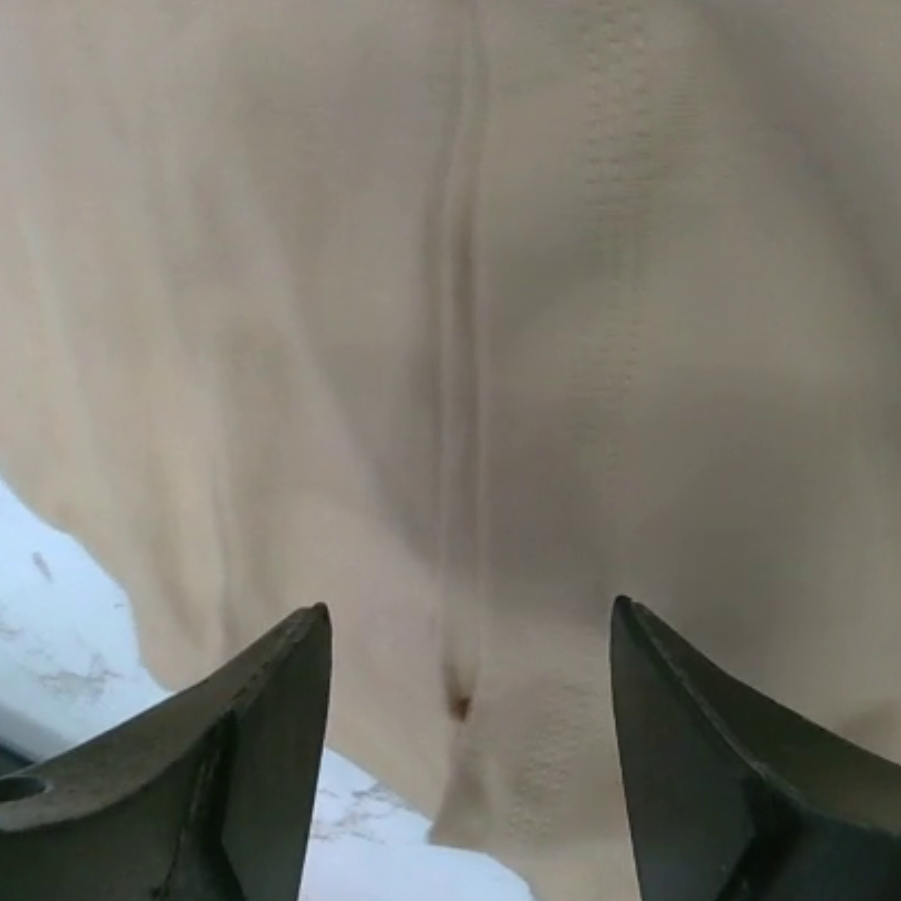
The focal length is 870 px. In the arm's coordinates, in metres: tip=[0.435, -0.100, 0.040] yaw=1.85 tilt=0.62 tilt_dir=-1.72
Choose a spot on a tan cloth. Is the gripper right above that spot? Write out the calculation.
Tan cloth: at (452, 308)
Going straight down, the gripper lands at: (539, 544)
Gap right in the image ≈ -0.018 m
Gap up in the image ≈ 0.044 m
Image right, in the arm's axes = (cos(yaw), sin(yaw)) = (cos(1.85), sin(1.85)) = (-0.276, 0.961)
Image up, in the arm's axes = (-sin(yaw), cos(yaw)) = (-0.961, -0.276)
Move = gap right × image right + gap up × image up = -0.018 × (-0.276, 0.961) + 0.044 × (-0.961, -0.276) = (-0.037, -0.029) m
Goal = tip + move = (0.435, -0.100) + (-0.037, -0.029) = (0.398, -0.129) m
Length of the move = √((-0.037)² + (-0.029)²) = 0.047 m
Lined up (within 0.02 m)? 0.047 ≥ 0.02, so no
